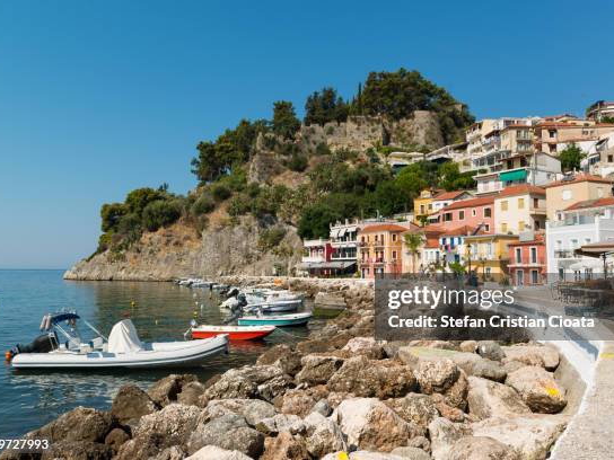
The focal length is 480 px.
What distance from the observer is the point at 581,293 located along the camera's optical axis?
1721cm

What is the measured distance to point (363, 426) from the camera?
8.40 metres

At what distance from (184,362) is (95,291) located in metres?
60.2

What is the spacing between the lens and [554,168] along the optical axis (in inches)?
2421

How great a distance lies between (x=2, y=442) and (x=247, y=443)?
8992 millimetres

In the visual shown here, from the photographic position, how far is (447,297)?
24090 millimetres

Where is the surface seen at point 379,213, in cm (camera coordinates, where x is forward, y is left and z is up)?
(7556, -1139, 255)

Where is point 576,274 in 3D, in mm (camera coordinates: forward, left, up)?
(25877, -14483, -2402)

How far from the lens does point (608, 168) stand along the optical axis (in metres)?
57.8

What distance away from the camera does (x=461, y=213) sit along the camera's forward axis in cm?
5234

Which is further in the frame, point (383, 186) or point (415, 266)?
point (383, 186)

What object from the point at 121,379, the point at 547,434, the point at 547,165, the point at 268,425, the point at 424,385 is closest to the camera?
the point at 547,434

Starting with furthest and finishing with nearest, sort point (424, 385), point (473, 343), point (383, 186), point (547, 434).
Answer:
point (383, 186), point (473, 343), point (424, 385), point (547, 434)

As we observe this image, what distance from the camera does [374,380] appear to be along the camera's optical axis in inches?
426

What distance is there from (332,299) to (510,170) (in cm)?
2910

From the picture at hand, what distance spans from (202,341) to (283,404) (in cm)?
1213

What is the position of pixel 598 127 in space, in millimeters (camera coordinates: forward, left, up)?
(74348, -45122, 15782)

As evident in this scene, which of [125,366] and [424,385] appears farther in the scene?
[125,366]

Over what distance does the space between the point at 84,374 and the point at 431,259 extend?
3906 cm

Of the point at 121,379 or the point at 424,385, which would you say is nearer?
the point at 424,385

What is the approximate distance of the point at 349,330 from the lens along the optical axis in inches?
1016

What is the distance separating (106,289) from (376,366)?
75.6 meters

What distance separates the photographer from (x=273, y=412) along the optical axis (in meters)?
9.83
